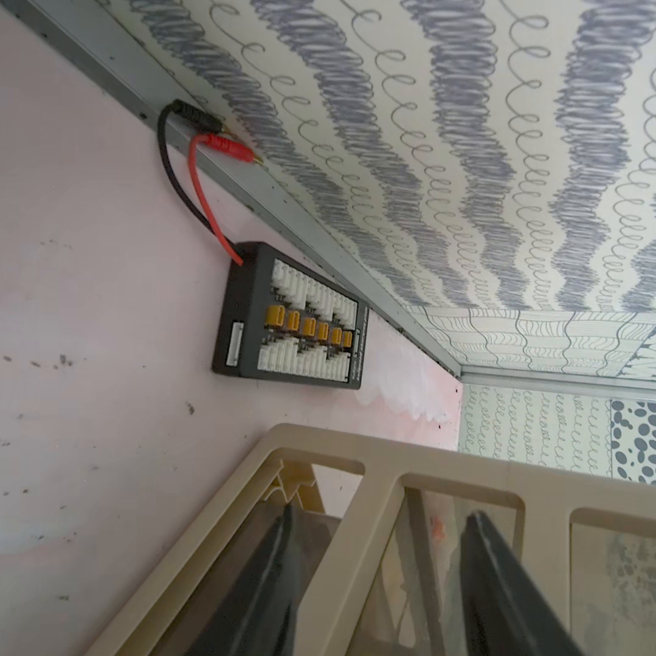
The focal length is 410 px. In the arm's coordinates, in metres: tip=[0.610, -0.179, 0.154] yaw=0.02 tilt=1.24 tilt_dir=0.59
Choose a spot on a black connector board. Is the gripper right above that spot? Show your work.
Black connector board: pixel (289, 319)
Going straight down, the gripper lands at: (46, 472)
Gap right in the picture ≈ 0.108 m
Gap up in the picture ≈ 0.053 m
Picture right, in the arm's axes = (cos(yaw), sin(yaw)) = (cos(0.02), sin(0.02)) = (1.000, 0.020)
Picture up, in the arm's axes = (-sin(yaw), cos(yaw)) = (-0.020, 1.000)
Move = gap right × picture right + gap up × picture up = 0.108 × (1.000, 0.020) + 0.053 × (-0.020, 1.000) = (0.107, 0.055) m
Target = tip + move = (0.610, -0.179) + (0.107, 0.055) = (0.717, -0.124) m
Length of the move = √(0.107² + 0.055²) = 0.120 m
Lined up (within 0.02 m)? 0.120 ≥ 0.02, so no
